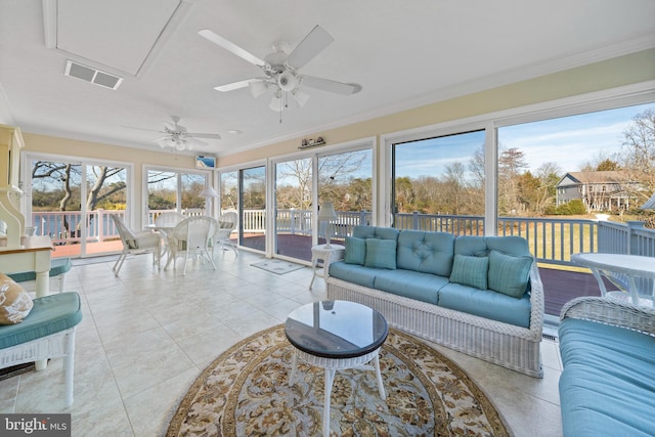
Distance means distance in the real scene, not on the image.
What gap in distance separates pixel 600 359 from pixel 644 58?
8.54 feet

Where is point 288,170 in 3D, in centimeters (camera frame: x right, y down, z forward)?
(-82, -100, 527)

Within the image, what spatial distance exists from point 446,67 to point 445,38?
1.61 ft

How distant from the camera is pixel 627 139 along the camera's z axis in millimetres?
2318

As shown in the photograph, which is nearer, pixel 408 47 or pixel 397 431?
pixel 397 431

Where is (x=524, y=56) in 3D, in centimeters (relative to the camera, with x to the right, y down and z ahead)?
(185, -152, 240)

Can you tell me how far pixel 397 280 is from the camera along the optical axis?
2.40m

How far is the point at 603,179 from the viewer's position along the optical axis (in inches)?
98.0

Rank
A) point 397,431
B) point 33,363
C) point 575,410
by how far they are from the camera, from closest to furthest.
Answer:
point 575,410 < point 397,431 < point 33,363

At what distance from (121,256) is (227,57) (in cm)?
389

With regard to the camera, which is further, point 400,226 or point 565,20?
point 400,226

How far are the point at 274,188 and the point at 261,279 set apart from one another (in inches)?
88.3

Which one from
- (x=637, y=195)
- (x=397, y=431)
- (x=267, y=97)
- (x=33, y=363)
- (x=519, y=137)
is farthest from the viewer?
(x=267, y=97)

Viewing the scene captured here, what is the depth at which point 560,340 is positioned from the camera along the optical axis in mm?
1452

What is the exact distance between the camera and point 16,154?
2.96m

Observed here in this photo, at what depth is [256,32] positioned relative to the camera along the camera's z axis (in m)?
2.06

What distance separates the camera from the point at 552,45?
87.7 inches

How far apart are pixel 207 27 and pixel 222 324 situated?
2.59m

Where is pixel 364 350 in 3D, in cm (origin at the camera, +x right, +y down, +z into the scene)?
(20, 71, 137)

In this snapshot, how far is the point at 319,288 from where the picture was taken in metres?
3.55

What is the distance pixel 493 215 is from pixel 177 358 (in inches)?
132

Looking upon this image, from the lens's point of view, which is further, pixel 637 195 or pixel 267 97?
pixel 267 97

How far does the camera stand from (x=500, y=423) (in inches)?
53.9
